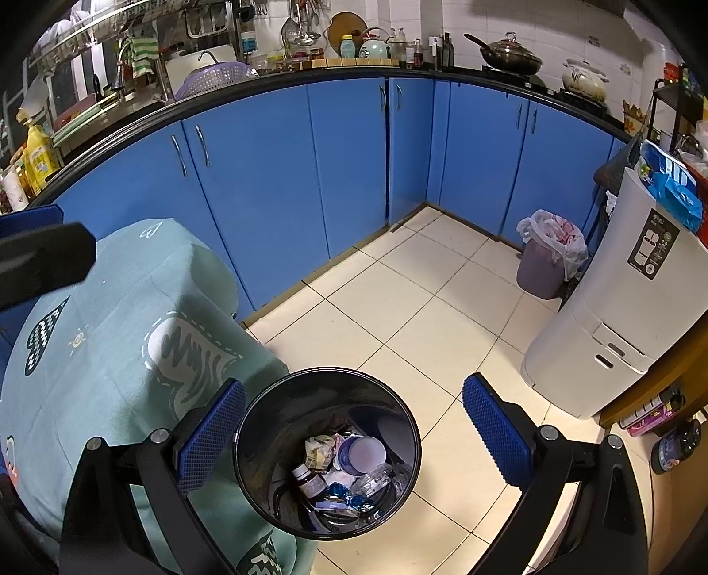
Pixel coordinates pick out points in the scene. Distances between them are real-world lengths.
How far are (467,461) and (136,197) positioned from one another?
1.079m

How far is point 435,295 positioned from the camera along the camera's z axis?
1.021 meters

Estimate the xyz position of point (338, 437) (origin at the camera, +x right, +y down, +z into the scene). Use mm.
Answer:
(-30, 262, 473)

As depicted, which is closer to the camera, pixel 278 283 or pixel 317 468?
pixel 317 468

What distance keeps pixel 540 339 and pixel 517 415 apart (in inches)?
33.84

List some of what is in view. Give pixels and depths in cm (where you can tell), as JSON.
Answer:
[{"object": "round black bin", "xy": [275, 398], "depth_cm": 34.0}, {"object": "white appliance", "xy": [620, 319]}, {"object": "small brown bottle", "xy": [308, 480], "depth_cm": 39.4}, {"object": "white bag", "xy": [548, 231], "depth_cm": 82.0}, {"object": "white cup", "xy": [366, 452], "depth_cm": 41.5}, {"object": "light green cloth", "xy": [111, 319]}]

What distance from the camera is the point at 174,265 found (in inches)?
11.01

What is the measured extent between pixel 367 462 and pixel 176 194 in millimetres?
714

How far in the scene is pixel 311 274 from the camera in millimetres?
1091

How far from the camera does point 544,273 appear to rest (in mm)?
887

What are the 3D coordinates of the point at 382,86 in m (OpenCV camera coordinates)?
(0.105, -0.785, 0.766)

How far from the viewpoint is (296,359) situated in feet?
2.835

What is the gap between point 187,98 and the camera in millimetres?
434

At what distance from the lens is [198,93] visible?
45.1cm

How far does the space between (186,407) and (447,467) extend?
0.660 metres

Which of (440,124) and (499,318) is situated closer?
(499,318)

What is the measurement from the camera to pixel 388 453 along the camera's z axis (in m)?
0.442

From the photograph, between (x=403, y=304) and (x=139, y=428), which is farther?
(x=403, y=304)
